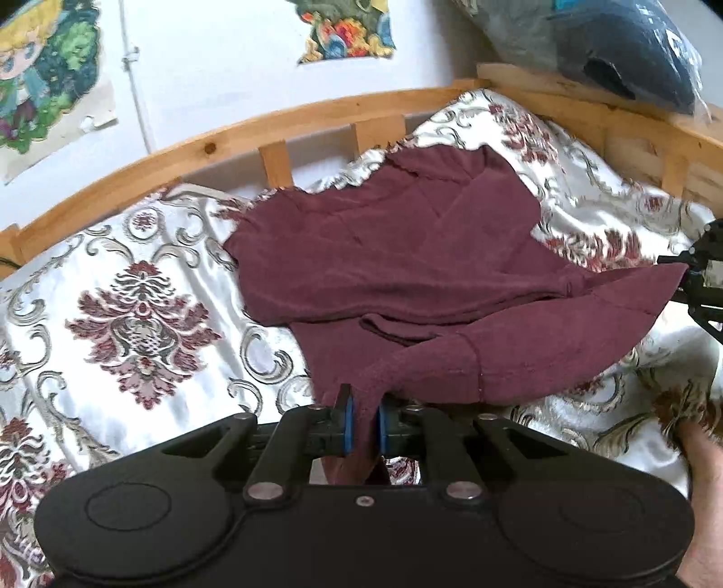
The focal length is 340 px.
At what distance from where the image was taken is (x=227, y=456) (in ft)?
0.236

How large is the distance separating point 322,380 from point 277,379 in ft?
0.142

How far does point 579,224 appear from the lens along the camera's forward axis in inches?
16.19

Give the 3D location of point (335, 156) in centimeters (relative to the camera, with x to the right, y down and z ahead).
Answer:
(-6.0, -30.5, 61.3)

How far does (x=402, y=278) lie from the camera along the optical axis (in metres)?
0.354

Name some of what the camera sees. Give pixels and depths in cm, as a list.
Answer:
- wooden bed rail (289, 131): 52.5 cm
- patterned white bedspread (136, 316): 30.0 cm

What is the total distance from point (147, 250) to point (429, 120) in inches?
22.05

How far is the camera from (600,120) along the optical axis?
1.564ft

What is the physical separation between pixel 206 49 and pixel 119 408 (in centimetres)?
58.5

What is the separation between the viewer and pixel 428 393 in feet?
0.512

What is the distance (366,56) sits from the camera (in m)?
0.575

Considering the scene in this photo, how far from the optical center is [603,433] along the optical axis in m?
0.215

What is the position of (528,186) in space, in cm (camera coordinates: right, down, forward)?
(26.2, -20.4, 47.9)

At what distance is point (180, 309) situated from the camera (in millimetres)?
338

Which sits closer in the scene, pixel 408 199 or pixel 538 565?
pixel 538 565

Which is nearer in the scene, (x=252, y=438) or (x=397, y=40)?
(x=252, y=438)

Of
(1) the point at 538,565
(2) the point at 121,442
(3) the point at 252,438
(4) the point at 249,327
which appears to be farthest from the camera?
(4) the point at 249,327

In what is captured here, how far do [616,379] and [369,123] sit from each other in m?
0.598
